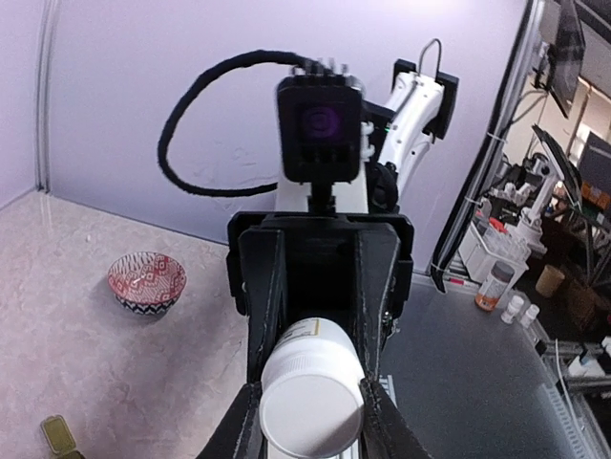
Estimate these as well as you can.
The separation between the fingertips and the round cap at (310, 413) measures 1.8 cm.
